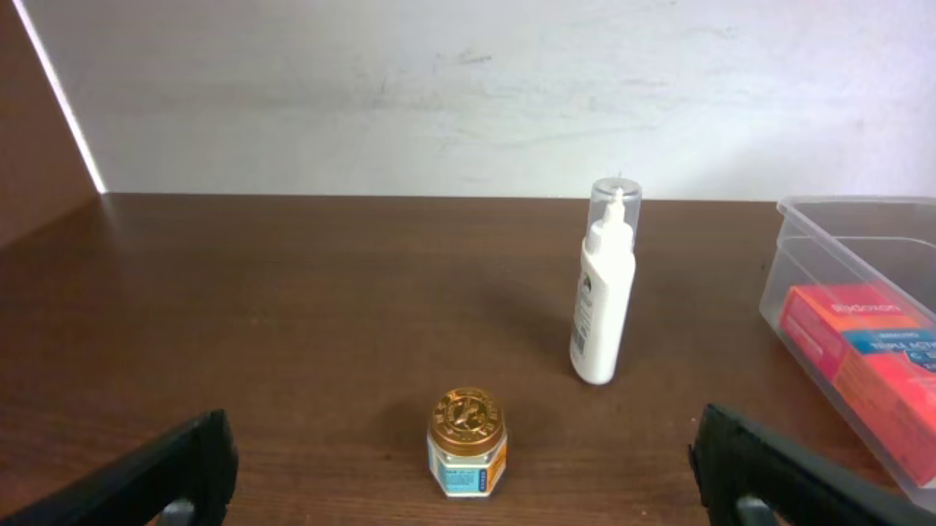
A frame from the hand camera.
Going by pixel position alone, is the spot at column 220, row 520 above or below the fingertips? Below.
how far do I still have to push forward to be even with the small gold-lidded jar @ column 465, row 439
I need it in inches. 4.4 inches.
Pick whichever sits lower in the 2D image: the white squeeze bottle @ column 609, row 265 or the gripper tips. The gripper tips.
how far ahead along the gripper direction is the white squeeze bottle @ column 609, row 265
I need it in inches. 7.7 inches.
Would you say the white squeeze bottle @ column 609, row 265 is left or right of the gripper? Right.
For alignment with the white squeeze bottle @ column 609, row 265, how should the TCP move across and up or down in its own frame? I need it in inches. Right 3.4 inches; down 2.3 inches.
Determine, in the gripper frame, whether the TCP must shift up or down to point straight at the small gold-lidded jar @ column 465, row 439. Down.
